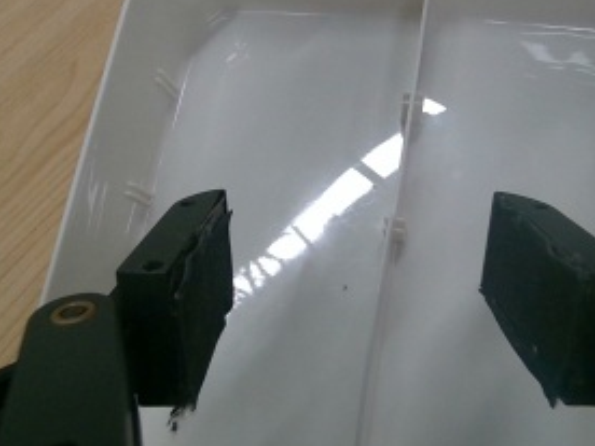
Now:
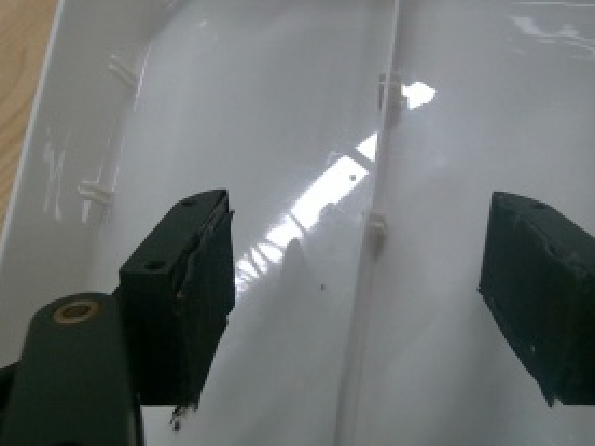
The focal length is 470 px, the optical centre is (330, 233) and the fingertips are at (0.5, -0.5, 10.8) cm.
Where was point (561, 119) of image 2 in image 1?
[570, 139]
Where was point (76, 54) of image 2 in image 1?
[129, 67]
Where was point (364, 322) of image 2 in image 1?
[382, 322]
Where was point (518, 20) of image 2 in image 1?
[532, 48]
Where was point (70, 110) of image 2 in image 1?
[121, 118]
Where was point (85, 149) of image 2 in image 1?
[131, 154]
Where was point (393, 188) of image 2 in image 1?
[413, 197]
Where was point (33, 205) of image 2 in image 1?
[86, 203]
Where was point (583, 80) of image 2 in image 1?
[590, 104]
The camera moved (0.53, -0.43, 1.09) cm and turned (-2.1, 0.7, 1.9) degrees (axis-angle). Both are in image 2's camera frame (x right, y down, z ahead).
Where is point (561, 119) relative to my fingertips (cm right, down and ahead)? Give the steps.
Same point in image 1: (570, 139)
Lens distortion: small
With the camera's turn undone = (570, 139) rotated by (2.1, -0.7, -1.9) degrees = (561, 114)
Shift in y = 114 - 119 = -5 px, too small to triangulate
Depth: about 13.4 cm
Right of the camera = (x - centre x) * depth / focal length = (561 - 330) * 13.4 / 470 = 6.6 cm
Down from the camera = (y - centre y) * depth / focal length = (119 - 233) * 13.4 / 470 = -3.3 cm
Offset = (right, down, depth) - fingertips = (6.6, -3.3, 13.4) - (0.5, -0.5, 10.8) = (6.1, -2.8, 2.6) cm
Is that point where the fingertips would close? no
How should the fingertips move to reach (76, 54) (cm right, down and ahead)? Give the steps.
Same point in image 1: (129, 67)
Lens distortion: small
With the camera's turn undone = (129, 67) rotated by (2.1, -0.7, -1.9) degrees = (114, 53)
Shift in x = 114 - 76 = 38 px
Pixels from centre = 114 - 330 = -216 px
Depth = (focal length * move right - pixels from centre * move ahead) / shift = (470 * 0.53 - (-216) * 1.09) / 38 = (249.1 - (-235.44)) / 38 = 484.54 / 38 = 12.8 cm
Right of the camera = (x - centre x) * depth / focal length = (76 - 330) * 12.8 / 470 = -6.9 cm
Down from the camera = (y - centre y) * depth / focal length = (54 - 233) * 12.8 / 470 = -4.9 cm
Offset = (right, down, depth) - fingertips = (-6.9, -4.9, 12.8) - (0.5, -0.5, 10.8) = (-7.4, -4.4, 2.0) cm
Is that point where the fingertips would close? no
